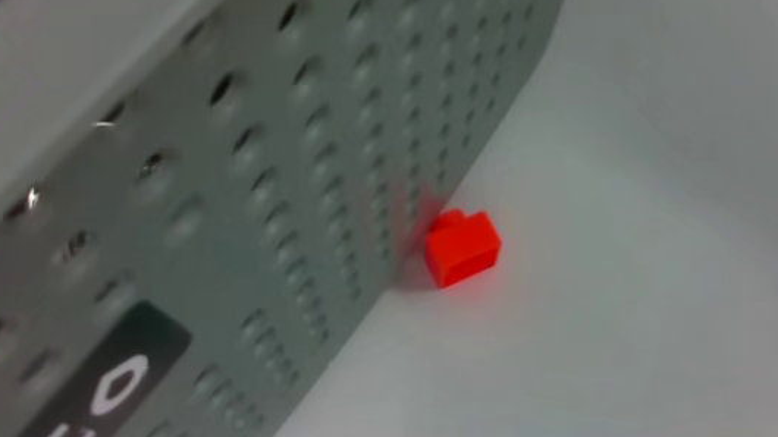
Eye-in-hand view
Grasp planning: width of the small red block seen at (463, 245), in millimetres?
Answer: approximately 17 mm
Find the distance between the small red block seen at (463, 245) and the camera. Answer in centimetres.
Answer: approximately 20.0 cm
